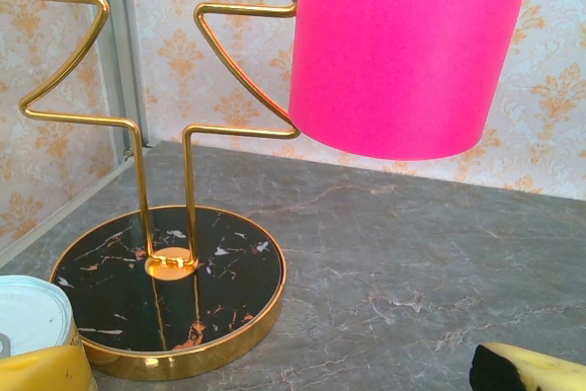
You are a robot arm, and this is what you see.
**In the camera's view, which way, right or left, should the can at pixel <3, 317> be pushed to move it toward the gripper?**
right

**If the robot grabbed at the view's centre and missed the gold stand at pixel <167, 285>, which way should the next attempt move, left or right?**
left

